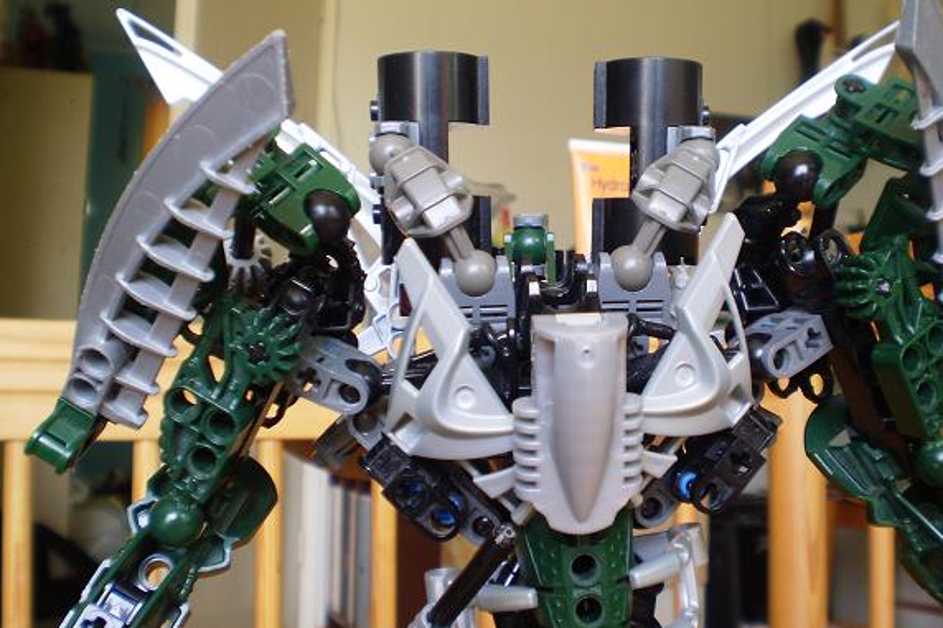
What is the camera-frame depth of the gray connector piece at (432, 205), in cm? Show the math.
Edge pixels: (370, 145), (495, 268)
Actual size parallel to the image plane ≈ 4.0 cm
Size in pixels = √((495 - 370)² + (268 - 145)²) = 175 px
Focal length ≈ 1120 px
Distance = focal length × actual size / size in pixels = 1120 × 4.0 / 175 = 25.6 cm
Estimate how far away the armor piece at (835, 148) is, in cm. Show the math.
Edge pixels: (761, 172), (916, 105)
Actual size parallel to the image plane ≈ 3.8 cm
Size in pixels = √((916 - 761)² + (172 - 105)²) = 169 px
Distance = focal length × actual size / size in pixels = 1120 × 3.8 / 169 = 25.2 cm
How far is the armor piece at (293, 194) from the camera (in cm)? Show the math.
Edge pixels: (265, 148), (348, 223)
Actual size parallel to the image plane ≈ 2.5 cm
Size in pixels = √((348 - 265)² + (223 - 148)²) = 112 px
Distance = focal length × actual size / size in pixels = 1120 × 2.5 / 112 = 25.0 cm
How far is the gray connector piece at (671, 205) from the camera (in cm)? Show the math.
Edge pixels: (704, 137), (626, 290)
Actual size parallel to the image plane ≈ 4.0 cm
Size in pixels = √((704 - 626)² + (290 - 137)²) = 172 px
Distance = focal length × actual size / size in pixels = 1120 × 4.0 / 172 = 26.0 cm
